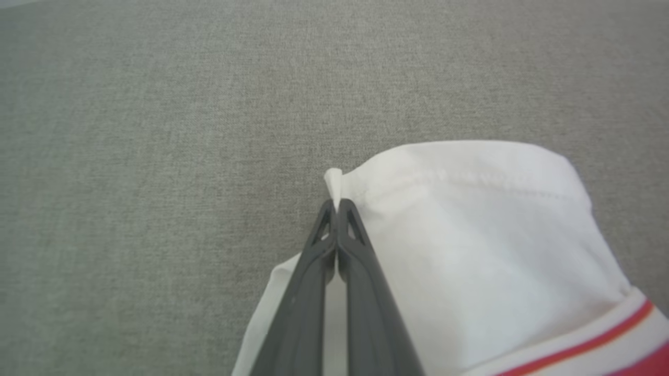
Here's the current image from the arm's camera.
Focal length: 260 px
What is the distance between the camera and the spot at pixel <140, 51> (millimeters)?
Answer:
152 millimeters.
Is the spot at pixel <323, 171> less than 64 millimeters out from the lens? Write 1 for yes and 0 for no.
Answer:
0
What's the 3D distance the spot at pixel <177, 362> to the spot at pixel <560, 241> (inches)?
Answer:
6.1 inches.
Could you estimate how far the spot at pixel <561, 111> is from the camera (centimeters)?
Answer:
11.7 centimeters.
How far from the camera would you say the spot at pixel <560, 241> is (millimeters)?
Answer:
100 millimeters.
